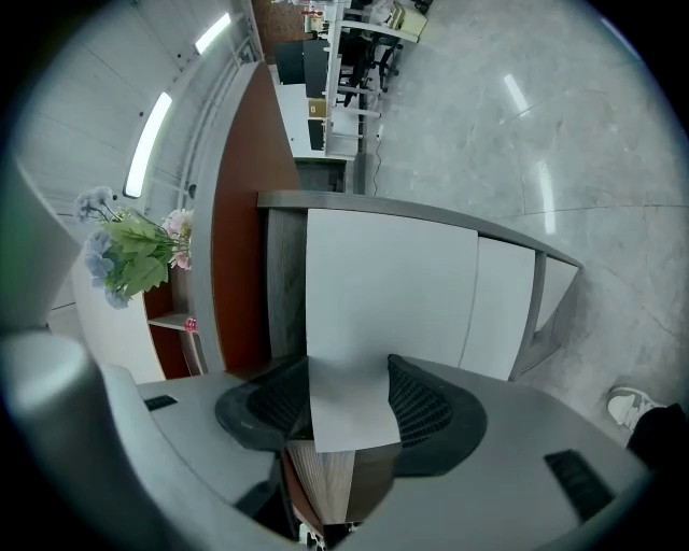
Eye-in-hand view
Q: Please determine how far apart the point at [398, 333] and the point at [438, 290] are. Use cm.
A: Roughly 3.8 centimetres.
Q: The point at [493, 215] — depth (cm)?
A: Somewhere near 50.3 centimetres.
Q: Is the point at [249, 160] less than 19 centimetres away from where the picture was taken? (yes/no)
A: Yes.
